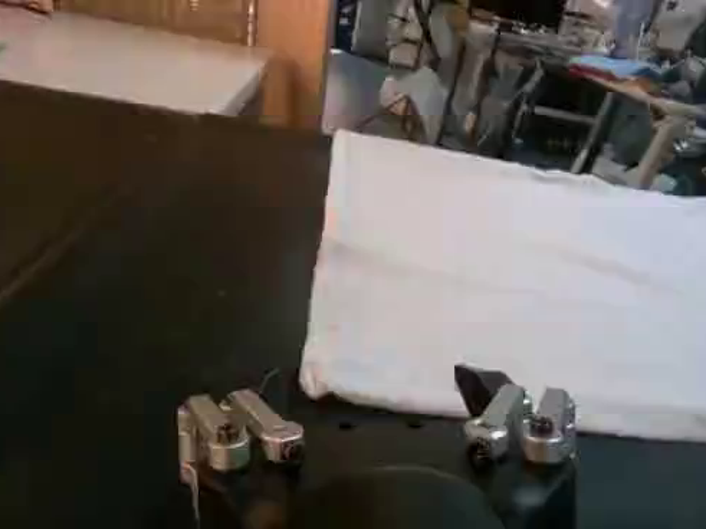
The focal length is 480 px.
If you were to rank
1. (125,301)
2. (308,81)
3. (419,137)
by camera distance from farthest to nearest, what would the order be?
(419,137), (308,81), (125,301)

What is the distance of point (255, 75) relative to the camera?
91.8cm

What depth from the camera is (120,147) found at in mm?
542

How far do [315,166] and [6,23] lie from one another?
3.010 feet

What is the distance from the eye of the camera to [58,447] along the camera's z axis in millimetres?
222

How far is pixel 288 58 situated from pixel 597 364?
102.9 centimetres

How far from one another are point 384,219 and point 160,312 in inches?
9.45

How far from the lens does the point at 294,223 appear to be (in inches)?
17.56

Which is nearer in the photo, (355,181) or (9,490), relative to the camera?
(9,490)

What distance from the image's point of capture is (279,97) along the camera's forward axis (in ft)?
3.927

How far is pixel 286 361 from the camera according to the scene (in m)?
0.293

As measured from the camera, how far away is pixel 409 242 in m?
0.441

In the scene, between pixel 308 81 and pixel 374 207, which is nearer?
pixel 374 207

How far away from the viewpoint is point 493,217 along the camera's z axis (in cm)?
51.3

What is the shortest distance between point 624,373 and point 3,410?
371 millimetres

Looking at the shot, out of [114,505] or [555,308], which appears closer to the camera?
[114,505]

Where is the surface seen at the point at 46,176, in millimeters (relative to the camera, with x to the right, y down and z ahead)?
(-299, -86, 458)

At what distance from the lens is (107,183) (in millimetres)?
462

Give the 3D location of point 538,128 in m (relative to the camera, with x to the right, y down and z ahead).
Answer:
(1.651, -1.209, 4.233)

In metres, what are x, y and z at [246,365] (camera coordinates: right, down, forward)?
(-0.064, 0.061, 0.284)

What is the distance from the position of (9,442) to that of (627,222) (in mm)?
602

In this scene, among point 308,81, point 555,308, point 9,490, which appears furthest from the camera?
point 308,81

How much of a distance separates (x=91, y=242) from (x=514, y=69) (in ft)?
7.931
